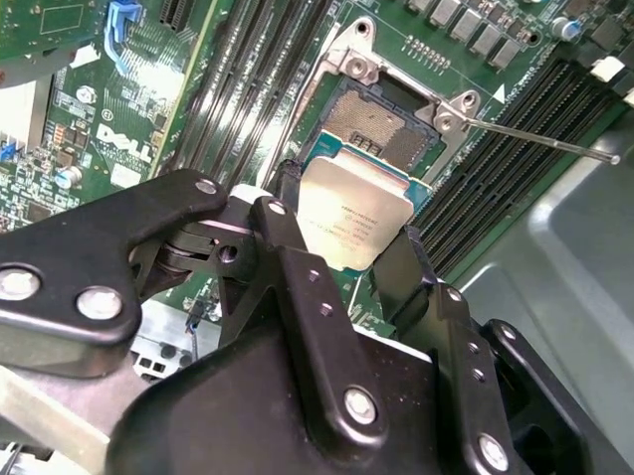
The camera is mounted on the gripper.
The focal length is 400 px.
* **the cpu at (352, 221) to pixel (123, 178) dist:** 0.12 m
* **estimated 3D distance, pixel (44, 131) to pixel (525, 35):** 0.22 m
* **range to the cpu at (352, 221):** 0.15 m
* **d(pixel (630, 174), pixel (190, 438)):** 0.20 m
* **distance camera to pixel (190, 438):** 0.05 m
